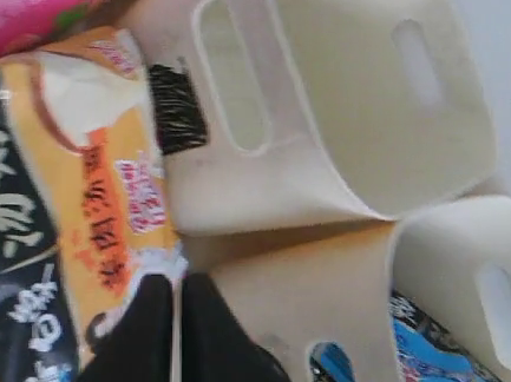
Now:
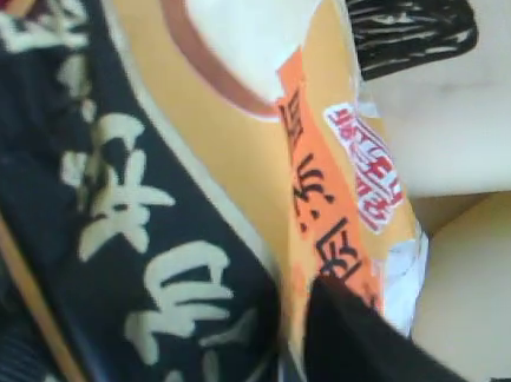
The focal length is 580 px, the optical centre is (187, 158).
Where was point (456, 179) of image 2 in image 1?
[207, 218]
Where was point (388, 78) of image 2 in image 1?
[176, 154]
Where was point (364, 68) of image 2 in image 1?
[164, 147]
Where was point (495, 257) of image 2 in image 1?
[228, 269]
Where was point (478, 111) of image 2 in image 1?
[211, 177]
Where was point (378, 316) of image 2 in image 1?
on the gripper
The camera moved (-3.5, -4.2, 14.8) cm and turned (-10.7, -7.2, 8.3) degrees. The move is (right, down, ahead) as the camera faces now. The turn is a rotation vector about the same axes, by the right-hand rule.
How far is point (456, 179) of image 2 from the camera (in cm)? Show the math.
In image 1: (207, 218)
Lens distortion: small
With the camera's turn undone = (207, 218) rotated by (10.7, 7.2, -8.3) degrees = (281, 101)
Disparity in x = 281 - 456 = -175 px
Pixels from centre = 281 - 187 = 94 px
Depth = (focal length * move right - pixels from centre * move ahead) / disparity = (580 * (-3.5) - 94 * 14.8) / (-175) = (-2030 - 1391.2) / (-175) = -3421.2 / (-175) = 19.5 cm
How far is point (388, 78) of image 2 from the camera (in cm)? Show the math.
In image 1: (176, 154)
Lens distortion: small
With the camera's turn undone = (176, 154) rotated by (10.7, 7.2, -8.3) degrees = (241, 40)
Disparity in x = 241 - 388 = -147 px
Pixels from centre = 241 - 187 = 54 px
Depth = (focal length * move right - pixels from centre * move ahead) / disparity = (580 * (-3.5) - 54 * 14.8) / (-147) = (-2030 - 799.2) / (-147) = -2829.2 / (-147) = 19.2 cm
